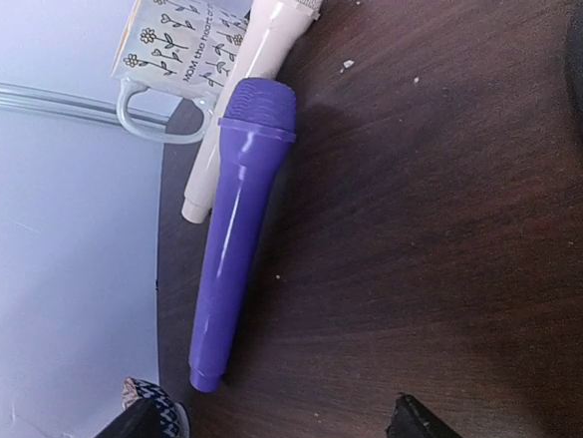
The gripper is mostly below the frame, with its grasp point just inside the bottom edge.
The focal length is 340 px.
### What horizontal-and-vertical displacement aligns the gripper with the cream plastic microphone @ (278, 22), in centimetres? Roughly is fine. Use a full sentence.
Before approaching the cream plastic microphone @ (278, 22), the arm must first move 0 cm to the right and 14 cm up.

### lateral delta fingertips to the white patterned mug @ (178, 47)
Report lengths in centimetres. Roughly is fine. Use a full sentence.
The left-right offset of the white patterned mug @ (178, 47) with respect to the end effector is 7 cm to the left.

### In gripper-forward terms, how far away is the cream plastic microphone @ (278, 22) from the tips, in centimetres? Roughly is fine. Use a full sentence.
The axial distance from the jaws to the cream plastic microphone @ (278, 22) is 18 cm.

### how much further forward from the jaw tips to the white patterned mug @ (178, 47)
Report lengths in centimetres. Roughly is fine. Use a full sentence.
The remaining forward travel before the fingers are even with the white patterned mug @ (178, 47) is 19 cm.

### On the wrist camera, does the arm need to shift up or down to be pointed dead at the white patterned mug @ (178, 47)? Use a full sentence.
To be aimed dead at the white patterned mug @ (178, 47), I should move in my camera view up.

